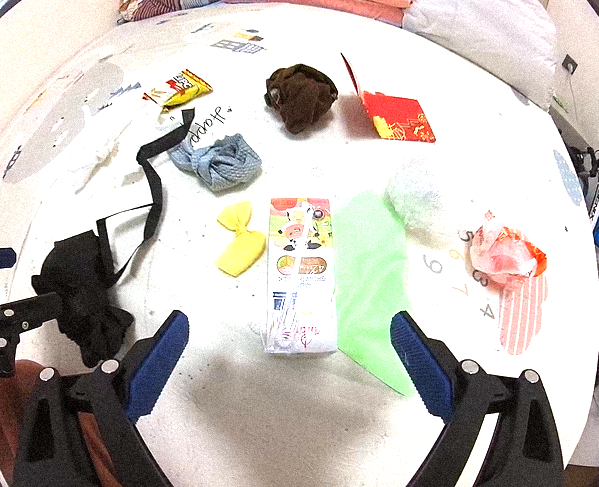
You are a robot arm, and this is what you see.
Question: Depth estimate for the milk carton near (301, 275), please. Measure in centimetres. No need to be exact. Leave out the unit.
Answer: 18

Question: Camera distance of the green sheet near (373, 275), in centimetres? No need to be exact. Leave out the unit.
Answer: 22

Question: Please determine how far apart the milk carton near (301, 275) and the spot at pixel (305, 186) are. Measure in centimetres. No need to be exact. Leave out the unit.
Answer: 11

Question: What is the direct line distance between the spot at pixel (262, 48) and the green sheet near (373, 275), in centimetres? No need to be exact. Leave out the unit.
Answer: 42

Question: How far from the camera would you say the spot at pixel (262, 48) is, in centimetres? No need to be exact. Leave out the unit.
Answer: 35

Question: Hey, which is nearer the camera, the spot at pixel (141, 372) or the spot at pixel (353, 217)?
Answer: spot at pixel (141, 372)

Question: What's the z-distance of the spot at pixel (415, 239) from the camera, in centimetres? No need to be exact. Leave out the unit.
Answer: 24

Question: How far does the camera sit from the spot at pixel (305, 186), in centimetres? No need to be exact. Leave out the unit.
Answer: 25

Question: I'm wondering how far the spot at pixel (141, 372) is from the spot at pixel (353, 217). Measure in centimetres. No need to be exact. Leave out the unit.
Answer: 21

